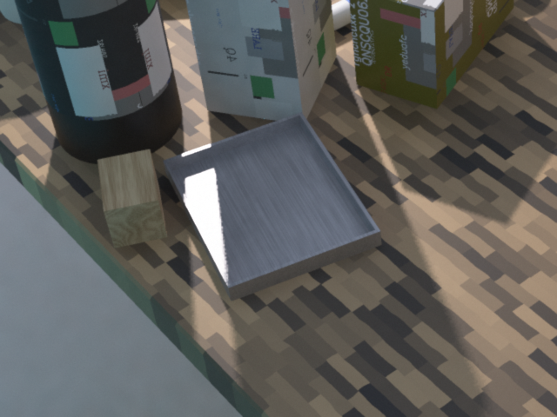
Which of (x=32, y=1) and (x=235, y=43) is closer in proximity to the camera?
(x=32, y=1)

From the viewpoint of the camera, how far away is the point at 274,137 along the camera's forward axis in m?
0.857

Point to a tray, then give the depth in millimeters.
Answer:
(270,205), 812 millimeters

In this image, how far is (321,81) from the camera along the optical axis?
2.915 ft

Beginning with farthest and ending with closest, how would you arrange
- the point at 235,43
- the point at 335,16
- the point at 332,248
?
the point at 335,16 > the point at 235,43 > the point at 332,248

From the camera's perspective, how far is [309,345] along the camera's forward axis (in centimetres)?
73.4

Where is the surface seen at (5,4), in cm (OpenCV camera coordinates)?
(-20.6, -15.4, 97.1)

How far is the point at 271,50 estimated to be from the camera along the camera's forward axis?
32.59 inches

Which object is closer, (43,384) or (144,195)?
(144,195)

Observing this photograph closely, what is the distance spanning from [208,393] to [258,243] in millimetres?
824

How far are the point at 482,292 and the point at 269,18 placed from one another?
0.715 feet

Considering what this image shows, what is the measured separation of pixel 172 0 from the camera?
3.228ft

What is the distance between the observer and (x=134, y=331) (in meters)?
1.667

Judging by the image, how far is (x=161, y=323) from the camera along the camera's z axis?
78.0 centimetres

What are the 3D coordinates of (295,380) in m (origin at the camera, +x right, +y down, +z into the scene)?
(0.009, 0.096, 0.717)

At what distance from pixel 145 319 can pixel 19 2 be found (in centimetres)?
93.4

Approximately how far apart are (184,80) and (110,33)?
133 mm

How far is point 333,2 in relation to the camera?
0.960 metres
